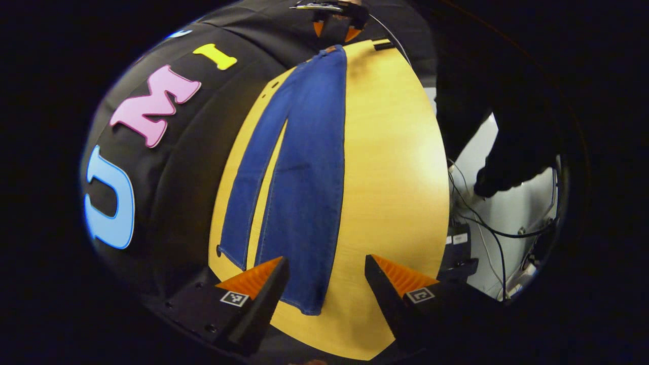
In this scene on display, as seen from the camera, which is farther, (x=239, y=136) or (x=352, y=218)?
(x=239, y=136)

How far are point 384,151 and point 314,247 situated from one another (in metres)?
0.198

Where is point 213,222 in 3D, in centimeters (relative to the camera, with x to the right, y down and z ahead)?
(-43.1, 16.5, 51.4)

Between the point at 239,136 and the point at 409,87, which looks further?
the point at 239,136

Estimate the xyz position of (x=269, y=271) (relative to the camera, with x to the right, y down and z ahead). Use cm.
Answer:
(-4.4, 7.9, 10.9)

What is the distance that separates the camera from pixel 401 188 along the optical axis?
0.195 m

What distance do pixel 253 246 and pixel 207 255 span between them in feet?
1.352

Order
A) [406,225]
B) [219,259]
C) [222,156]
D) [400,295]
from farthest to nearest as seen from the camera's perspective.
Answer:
1. [222,156]
2. [219,259]
3. [406,225]
4. [400,295]

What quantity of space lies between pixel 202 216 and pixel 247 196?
321 millimetres

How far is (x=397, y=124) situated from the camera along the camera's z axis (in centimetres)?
22.3

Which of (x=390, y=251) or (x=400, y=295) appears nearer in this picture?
(x=400, y=295)

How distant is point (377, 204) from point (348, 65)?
47.1 centimetres

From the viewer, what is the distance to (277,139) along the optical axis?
0.402 metres

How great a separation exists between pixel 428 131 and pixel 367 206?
156 millimetres

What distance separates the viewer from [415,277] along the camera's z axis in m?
0.088

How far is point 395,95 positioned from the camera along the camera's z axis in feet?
0.781

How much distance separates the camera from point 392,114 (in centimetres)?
23.3

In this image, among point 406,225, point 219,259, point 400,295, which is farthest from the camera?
point 219,259

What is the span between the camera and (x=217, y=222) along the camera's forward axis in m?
0.494

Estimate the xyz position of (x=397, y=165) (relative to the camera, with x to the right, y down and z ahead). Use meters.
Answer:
(0.102, -0.032, 0.206)

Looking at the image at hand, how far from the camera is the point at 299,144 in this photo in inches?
13.07

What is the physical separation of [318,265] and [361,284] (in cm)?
7.4

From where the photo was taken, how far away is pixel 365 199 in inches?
8.63
